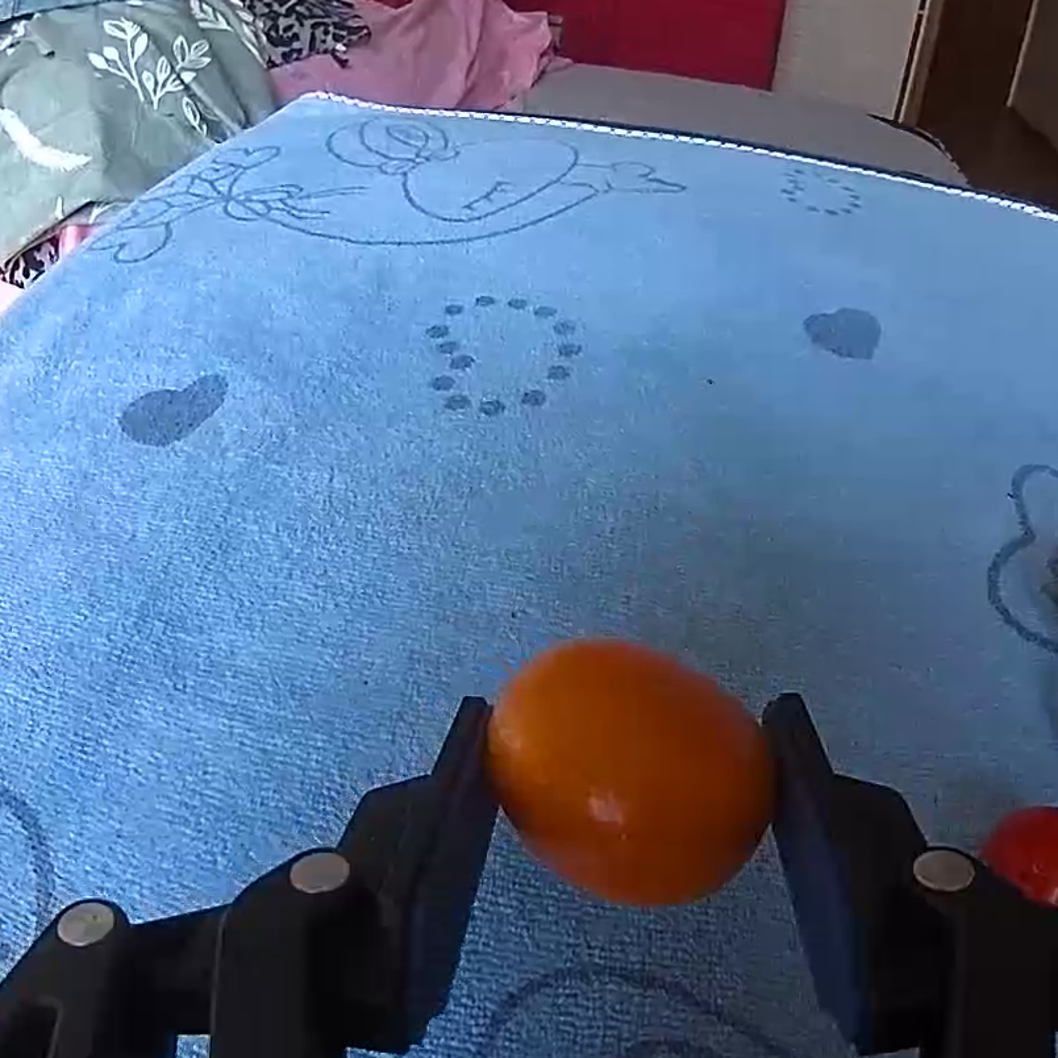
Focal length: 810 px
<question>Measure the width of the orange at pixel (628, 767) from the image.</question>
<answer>About 39 mm</answer>
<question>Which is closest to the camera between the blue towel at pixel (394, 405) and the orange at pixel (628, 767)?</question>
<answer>The orange</answer>
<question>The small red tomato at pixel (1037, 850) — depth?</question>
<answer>About 131 mm</answer>
